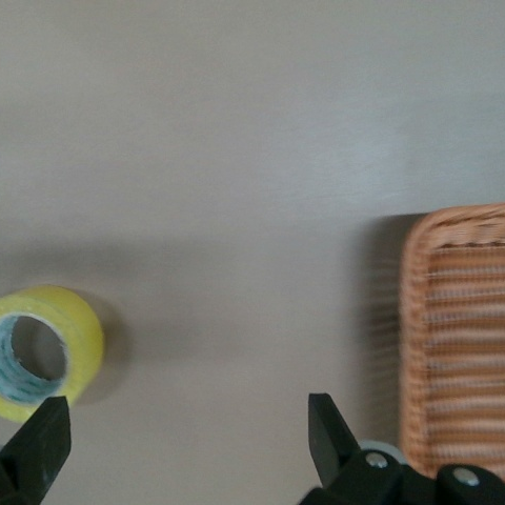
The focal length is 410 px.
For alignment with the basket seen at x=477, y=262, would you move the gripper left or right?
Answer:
Relative to the end effector, the basket seen at x=477, y=262 falls on the right.
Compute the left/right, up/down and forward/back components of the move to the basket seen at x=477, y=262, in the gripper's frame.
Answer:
In the tool frame, the offset from the fingertips to the basket seen at x=477, y=262 is 24.0 cm right, 3.0 cm up and 19.0 cm forward.
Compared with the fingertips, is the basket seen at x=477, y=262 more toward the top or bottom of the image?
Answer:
The basket seen at x=477, y=262 is nearer the top of the image than the fingertips.
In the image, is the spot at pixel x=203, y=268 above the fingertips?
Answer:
Yes.
